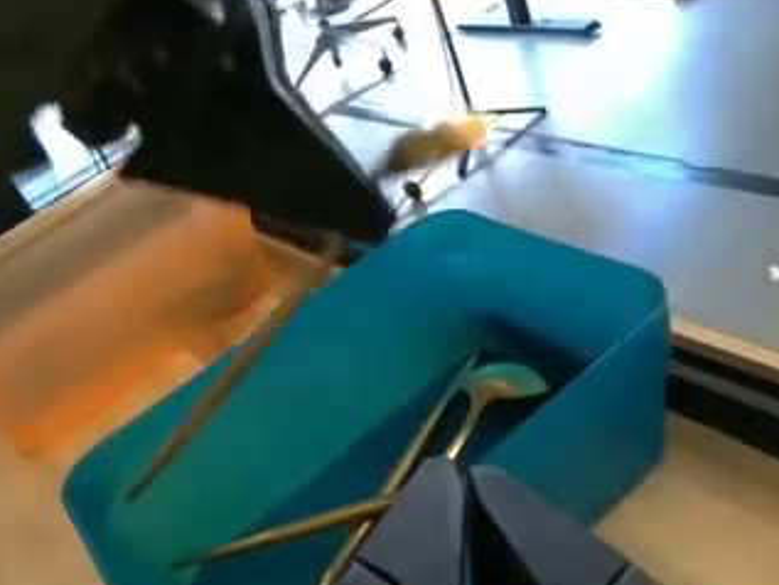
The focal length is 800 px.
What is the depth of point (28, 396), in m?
0.402
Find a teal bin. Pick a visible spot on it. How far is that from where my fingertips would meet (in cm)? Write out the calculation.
Where the fingertips would meet: at (480, 493), depth: about 10.9 cm
Teal bin: at (473, 286), depth: about 33.6 cm
Ahead = object depth - fingertip depth = 33.6 - 10.9 = 22.7 cm
Right of the fingertips: about 1.9 cm
Down from the fingertips: about -4.8 cm
Total distance = sqrt(ahead^2 + right^2 + down^2) = sqrt(22.7^2 + 1.9^2 + (-4.8)^2) = 23.3 cm
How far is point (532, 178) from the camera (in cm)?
226.4
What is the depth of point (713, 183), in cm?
193.2
